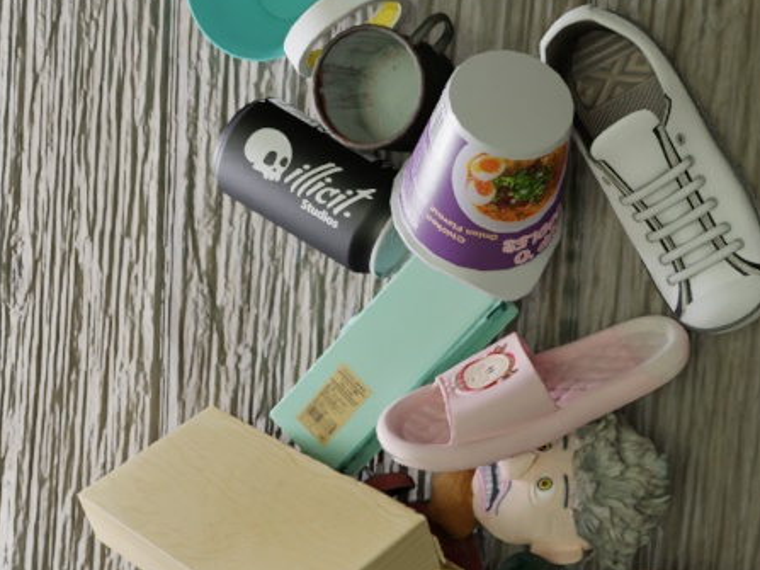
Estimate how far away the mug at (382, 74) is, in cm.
109.7
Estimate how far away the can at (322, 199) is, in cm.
112.4
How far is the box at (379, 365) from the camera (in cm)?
110.4
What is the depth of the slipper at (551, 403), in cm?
105.5
